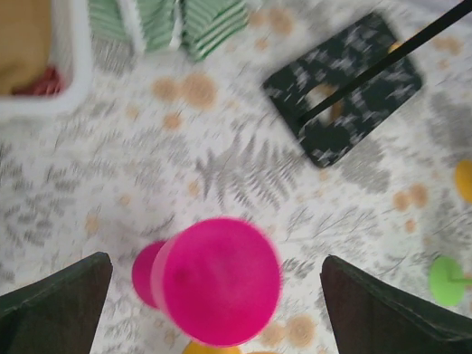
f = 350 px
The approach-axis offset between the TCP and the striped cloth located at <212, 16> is 0.358 m.
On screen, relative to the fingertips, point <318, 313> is lower.
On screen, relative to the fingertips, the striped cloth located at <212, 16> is higher.
